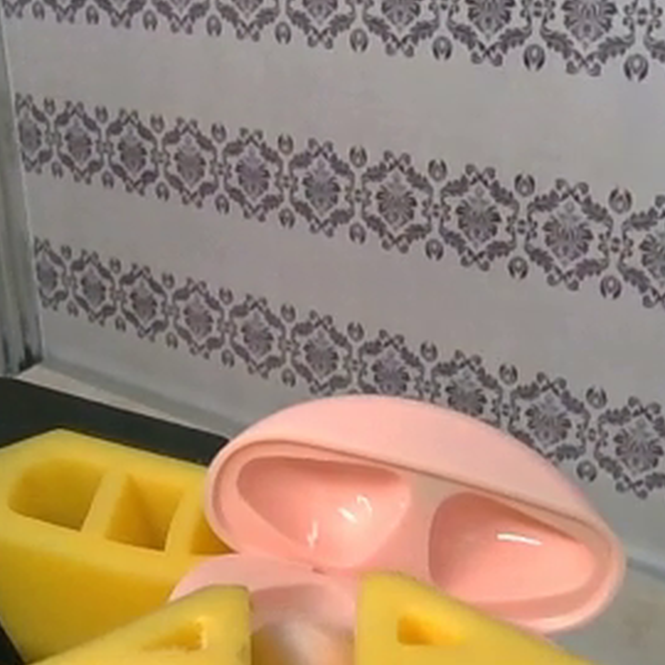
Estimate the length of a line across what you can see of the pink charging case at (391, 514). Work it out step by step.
Physical size ≈ 4.3 cm
Endpoints: (208, 514), (594, 514)
Size in the image = 594 - 208 = 386 px
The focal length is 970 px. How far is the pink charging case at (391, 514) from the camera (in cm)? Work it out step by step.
Distance = focal length × physical size / size in the image = 970 × 4.3 / 386 = 10.8 cm
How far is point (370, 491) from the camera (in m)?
0.111
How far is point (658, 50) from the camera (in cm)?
53.2
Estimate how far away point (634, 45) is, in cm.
53.9
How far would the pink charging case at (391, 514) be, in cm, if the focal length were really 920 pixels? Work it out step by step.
Distance = focal length × physical size / size in the image = 920 × 4.3 / 386 = 10.2 cm
